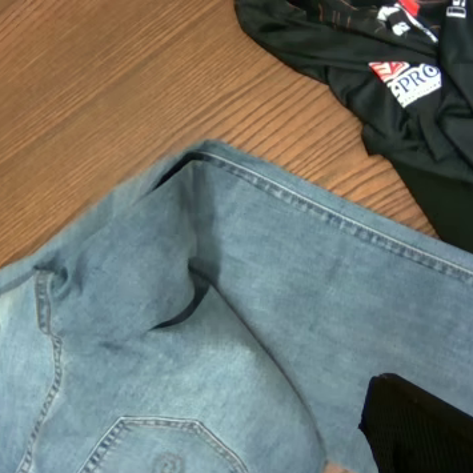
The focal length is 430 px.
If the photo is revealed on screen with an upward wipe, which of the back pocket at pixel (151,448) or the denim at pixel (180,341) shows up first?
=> the back pocket
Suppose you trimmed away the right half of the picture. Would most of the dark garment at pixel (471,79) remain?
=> no
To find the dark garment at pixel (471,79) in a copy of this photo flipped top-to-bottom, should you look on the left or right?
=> right
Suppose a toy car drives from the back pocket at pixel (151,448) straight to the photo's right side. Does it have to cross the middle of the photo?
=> yes
